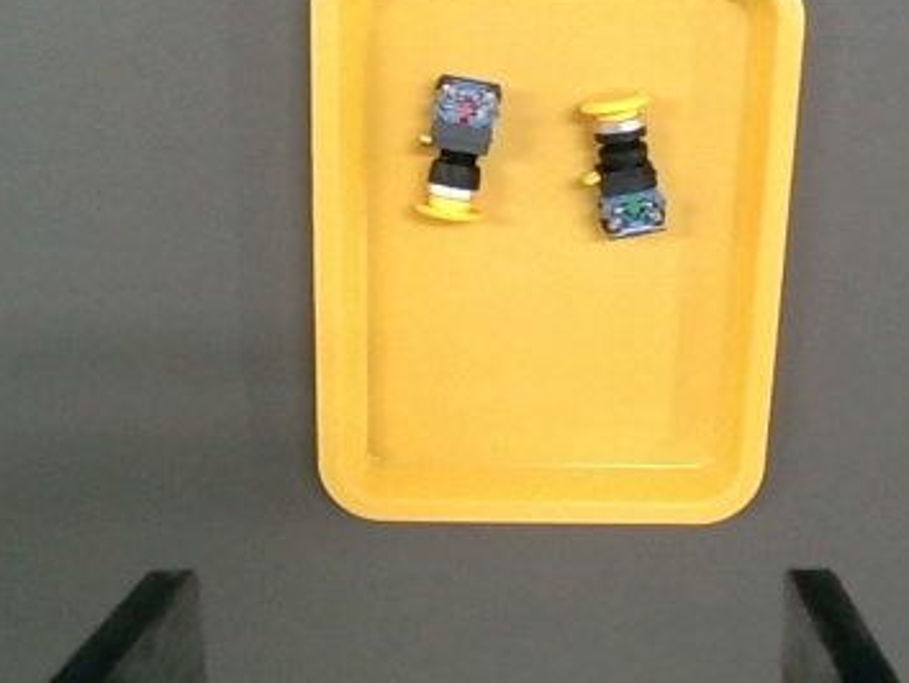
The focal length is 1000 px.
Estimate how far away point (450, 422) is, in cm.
60.8
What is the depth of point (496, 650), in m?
0.65
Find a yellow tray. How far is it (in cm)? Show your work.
Position in the image: (522, 365)
Endpoints: (314, 228), (783, 234)
Apparent span = sqrt((783 - 314)^2 + (234 - 228)^2) = 469 px
True span: about 26.4 cm
Depth = focal length * true span / apparent span = 1000 * 26.4 / 469 = 56.3 cm
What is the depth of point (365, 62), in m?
0.56
